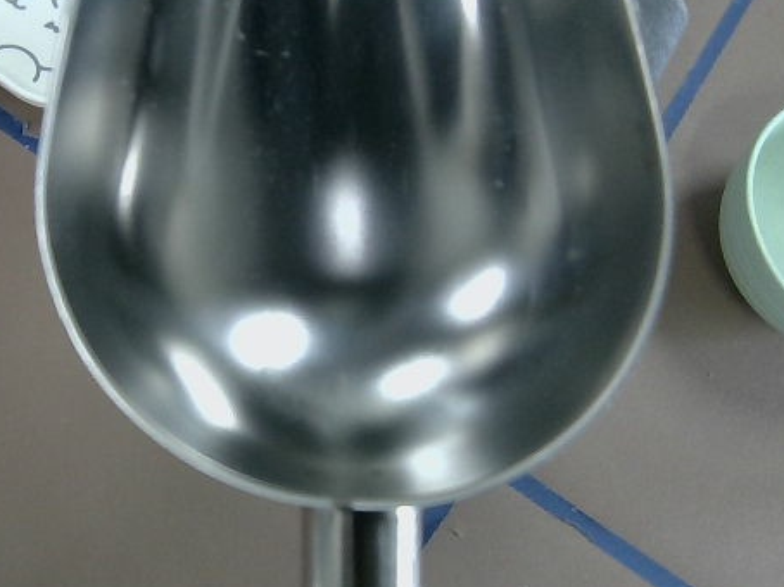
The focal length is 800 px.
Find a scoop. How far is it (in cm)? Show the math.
Location: (353, 202)
Edge pixels: (49, 278), (662, 278)
Size in pixels = 662 − 49 = 613 px
Real size ≈ 10.9 cm
Distance from the camera = focal length × real size / size in pixels = 800 × 10.9 / 613 = 14.2 cm
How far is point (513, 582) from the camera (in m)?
0.36
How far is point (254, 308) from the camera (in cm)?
14.7
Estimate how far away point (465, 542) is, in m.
0.36
